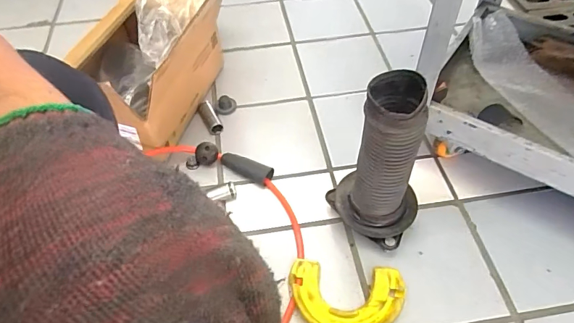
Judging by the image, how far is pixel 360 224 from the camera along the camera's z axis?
67.2 cm

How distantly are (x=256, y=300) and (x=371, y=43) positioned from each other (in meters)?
1.01

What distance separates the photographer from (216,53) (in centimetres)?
94.6

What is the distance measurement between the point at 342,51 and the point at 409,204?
540 millimetres

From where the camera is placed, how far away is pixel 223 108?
35.55 inches

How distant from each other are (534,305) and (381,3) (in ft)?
3.24

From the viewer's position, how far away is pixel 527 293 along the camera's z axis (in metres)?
0.67

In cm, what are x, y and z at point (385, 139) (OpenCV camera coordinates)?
(12.9, -2.9, 54.3)

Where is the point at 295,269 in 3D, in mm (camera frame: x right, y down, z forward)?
(13, 172, 657)

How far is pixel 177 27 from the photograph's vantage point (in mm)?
837

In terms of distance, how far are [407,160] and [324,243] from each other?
0.22 metres

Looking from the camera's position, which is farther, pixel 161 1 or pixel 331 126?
pixel 331 126

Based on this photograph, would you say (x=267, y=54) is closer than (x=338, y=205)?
No

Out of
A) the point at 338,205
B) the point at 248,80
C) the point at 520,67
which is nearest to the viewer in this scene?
the point at 338,205

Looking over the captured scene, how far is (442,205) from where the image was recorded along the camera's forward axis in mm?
757

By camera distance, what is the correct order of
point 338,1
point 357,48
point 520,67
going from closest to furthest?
1. point 520,67
2. point 357,48
3. point 338,1

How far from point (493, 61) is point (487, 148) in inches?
9.83

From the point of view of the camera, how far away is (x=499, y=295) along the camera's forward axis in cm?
65.5

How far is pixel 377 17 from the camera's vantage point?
137.2cm

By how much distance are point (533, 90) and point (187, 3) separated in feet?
2.31

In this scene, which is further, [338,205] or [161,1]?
[161,1]

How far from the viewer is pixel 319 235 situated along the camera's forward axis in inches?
28.30

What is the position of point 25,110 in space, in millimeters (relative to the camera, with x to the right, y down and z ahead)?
(-112, -22, 178)
